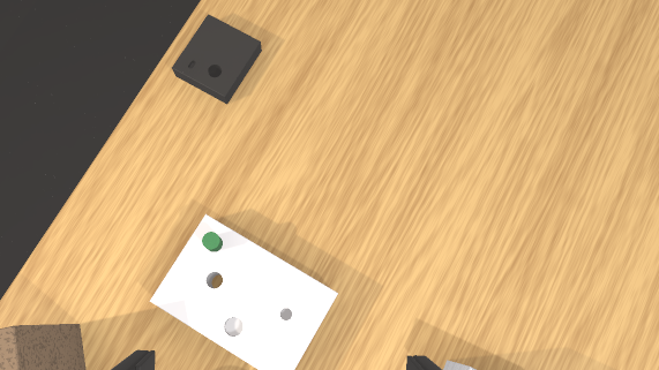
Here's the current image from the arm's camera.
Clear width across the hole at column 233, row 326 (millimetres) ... 16 mm
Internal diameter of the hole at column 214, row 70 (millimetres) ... 14 mm
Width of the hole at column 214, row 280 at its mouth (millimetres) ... 14 mm
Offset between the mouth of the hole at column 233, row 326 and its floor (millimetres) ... 6 mm
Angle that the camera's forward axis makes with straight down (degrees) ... 15 deg
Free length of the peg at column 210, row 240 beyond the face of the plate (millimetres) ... 18 mm
